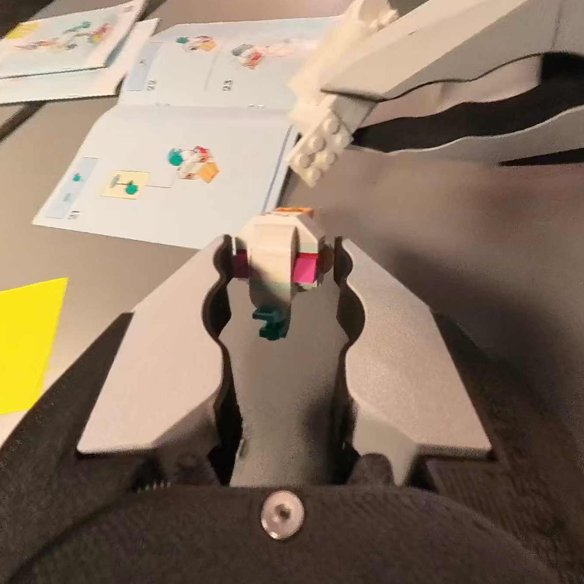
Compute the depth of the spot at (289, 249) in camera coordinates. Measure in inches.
4.7
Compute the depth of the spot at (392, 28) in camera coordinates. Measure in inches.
4.1
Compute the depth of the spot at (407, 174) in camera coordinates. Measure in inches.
8.1
